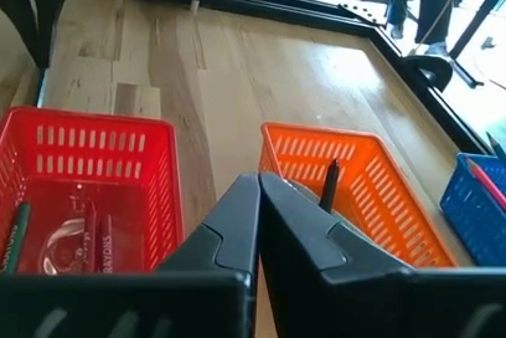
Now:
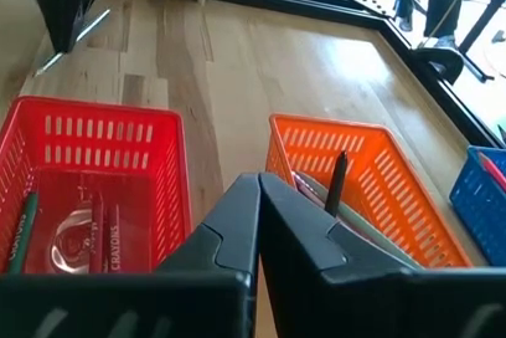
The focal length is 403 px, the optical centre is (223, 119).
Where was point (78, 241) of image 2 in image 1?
[70, 252]
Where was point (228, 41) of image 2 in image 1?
[221, 50]
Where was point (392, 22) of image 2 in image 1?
[383, 30]
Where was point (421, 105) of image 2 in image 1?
[411, 112]
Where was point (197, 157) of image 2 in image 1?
[190, 166]
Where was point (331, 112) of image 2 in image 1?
[323, 120]
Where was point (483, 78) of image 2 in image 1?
[472, 84]
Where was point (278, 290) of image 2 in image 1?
on the gripper
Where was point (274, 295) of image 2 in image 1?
on the gripper
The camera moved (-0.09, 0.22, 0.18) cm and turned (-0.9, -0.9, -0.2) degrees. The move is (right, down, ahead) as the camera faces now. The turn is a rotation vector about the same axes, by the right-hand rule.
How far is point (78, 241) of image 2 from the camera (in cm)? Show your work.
Same point in image 1: (70, 252)
Lens distortion: small
Corrected for the turn = (70, 252) rotated by (0.9, 0.9, 0.2) degrees = (77, 244)
Disparity in y = 244 - 241 = 3 px, too small to triangulate
Depth: about 25.9 cm
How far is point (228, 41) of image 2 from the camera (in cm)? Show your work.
Same point in image 1: (221, 50)
Lens distortion: small
Corrected for the turn = (221, 50) rotated by (0.9, 0.9, 0.2) degrees = (228, 43)
Disparity in y = 43 - 41 = 2 px, too small to triangulate
Depth: about 51.7 cm
